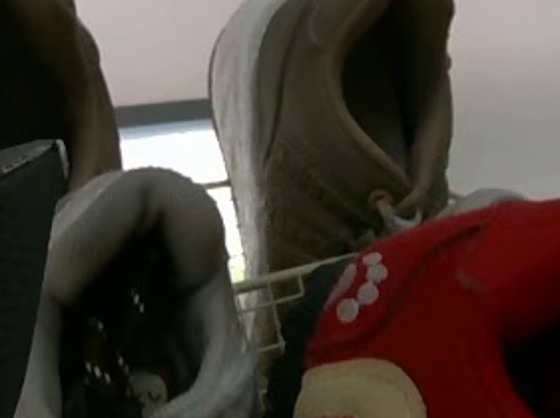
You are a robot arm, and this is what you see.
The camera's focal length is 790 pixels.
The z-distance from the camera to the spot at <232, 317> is 17.0 centimetres.
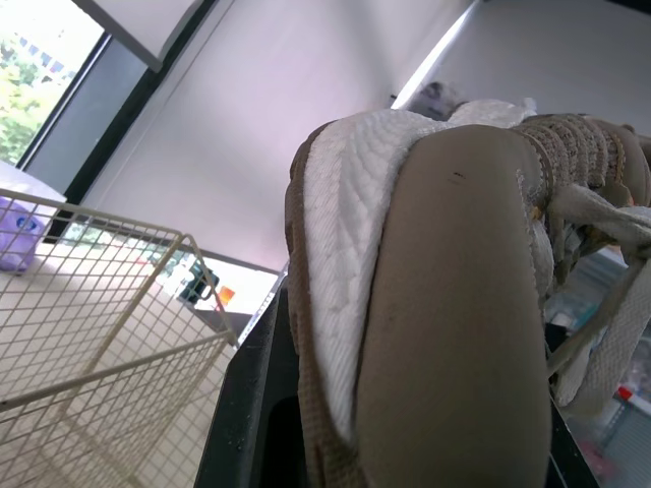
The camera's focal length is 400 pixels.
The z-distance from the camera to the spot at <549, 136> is 9.7 centimetres.
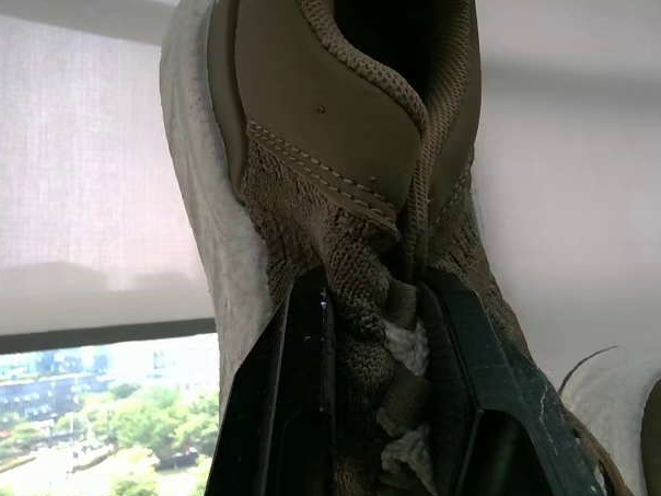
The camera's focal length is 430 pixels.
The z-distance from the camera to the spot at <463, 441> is 6.3 centimetres.
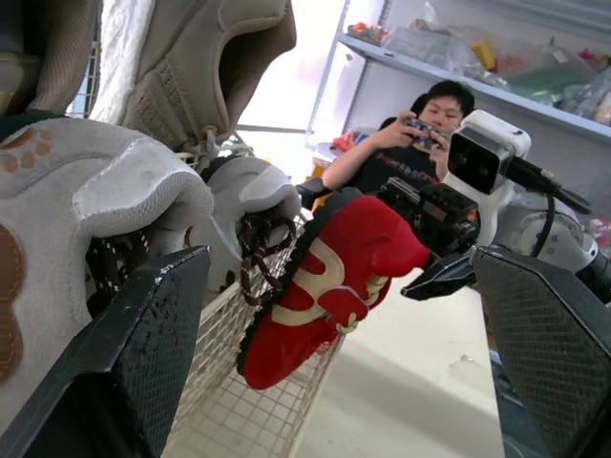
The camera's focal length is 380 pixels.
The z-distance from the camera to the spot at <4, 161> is 10.9 centimetres.
